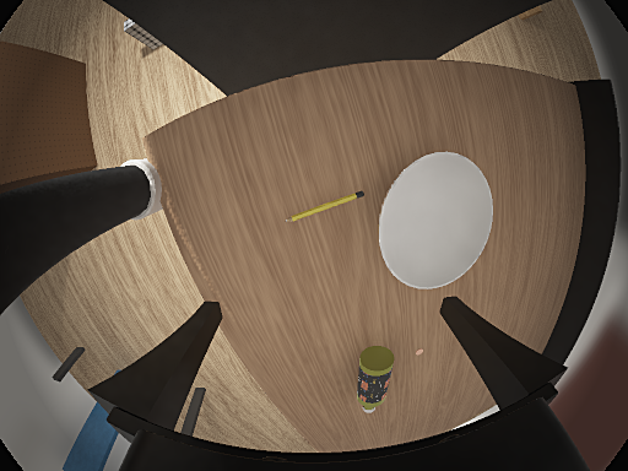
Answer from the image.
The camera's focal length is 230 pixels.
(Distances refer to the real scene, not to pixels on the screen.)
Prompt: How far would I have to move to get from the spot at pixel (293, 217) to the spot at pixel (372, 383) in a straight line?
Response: 12.8 inches

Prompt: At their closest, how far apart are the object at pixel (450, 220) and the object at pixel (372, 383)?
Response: 6.2 inches

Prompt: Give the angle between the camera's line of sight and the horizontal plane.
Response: 71°

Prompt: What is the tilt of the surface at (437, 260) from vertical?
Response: 46°

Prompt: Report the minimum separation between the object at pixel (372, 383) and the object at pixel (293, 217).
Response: 10.7 inches

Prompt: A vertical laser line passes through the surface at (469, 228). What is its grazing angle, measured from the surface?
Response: 41°

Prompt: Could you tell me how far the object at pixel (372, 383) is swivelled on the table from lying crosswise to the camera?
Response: 85°

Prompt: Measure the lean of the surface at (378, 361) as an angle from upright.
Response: 0°

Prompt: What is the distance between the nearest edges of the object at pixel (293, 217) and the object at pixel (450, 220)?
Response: 1.2 inches

